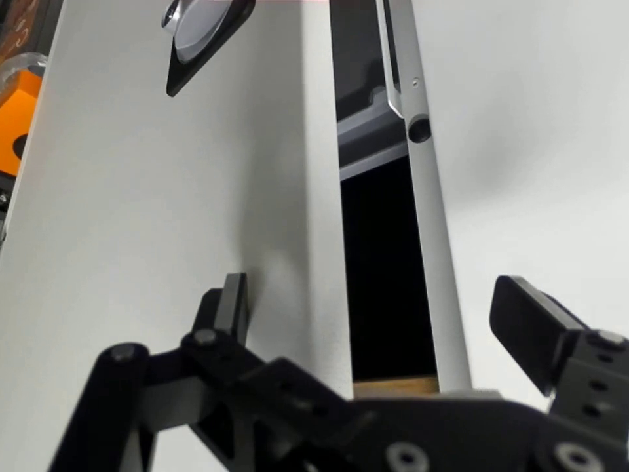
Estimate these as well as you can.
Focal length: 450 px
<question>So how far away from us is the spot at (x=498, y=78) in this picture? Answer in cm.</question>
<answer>22.8 centimeters</answer>
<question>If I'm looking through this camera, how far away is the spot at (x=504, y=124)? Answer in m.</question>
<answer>0.219 meters</answer>
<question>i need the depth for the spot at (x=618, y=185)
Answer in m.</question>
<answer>0.184 meters</answer>
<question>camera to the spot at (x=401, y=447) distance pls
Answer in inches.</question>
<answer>2.9 inches</answer>
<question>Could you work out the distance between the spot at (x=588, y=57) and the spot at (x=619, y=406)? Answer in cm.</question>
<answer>17.1 centimeters</answer>
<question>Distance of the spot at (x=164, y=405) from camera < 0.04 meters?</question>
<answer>no</answer>
